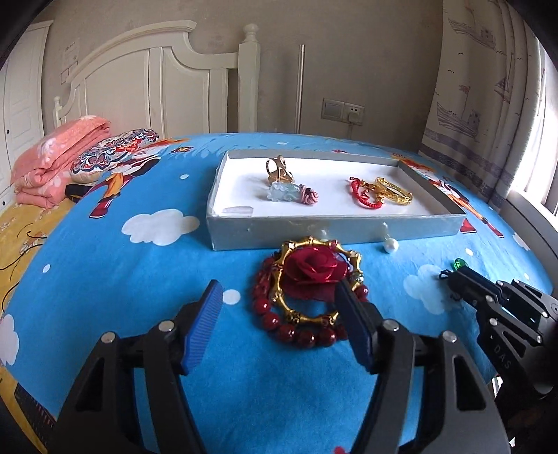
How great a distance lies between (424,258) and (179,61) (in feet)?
3.429

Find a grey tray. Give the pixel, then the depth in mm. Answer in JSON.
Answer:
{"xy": [335, 232], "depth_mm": 175}

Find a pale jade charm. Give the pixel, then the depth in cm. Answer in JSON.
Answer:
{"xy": [284, 192], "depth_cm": 22.8}

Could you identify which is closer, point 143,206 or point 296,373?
point 296,373

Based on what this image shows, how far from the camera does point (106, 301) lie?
118 mm

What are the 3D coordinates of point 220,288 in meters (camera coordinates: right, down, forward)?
(-0.033, 0.033, 0.116)

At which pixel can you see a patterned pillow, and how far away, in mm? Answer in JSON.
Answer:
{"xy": [112, 154], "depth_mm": 490}

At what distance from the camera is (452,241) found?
0.661 ft

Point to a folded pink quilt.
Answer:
(59, 164)

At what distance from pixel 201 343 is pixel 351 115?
0.927m

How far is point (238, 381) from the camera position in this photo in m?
0.093

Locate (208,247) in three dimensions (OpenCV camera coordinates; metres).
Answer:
(-0.060, 0.015, 0.175)

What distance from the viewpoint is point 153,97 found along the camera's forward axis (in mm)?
732

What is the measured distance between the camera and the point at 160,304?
0.126m

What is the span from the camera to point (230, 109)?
0.777 meters

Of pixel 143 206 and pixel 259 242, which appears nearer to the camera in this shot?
pixel 259 242

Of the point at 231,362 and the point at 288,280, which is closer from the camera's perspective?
the point at 231,362

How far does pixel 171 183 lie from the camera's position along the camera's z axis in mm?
270

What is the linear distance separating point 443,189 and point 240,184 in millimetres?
385

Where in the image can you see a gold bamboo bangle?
(303,319)

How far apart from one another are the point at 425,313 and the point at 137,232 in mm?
268

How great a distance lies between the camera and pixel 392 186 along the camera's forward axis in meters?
0.290

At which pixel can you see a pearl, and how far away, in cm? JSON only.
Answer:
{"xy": [391, 246], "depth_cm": 17.6}
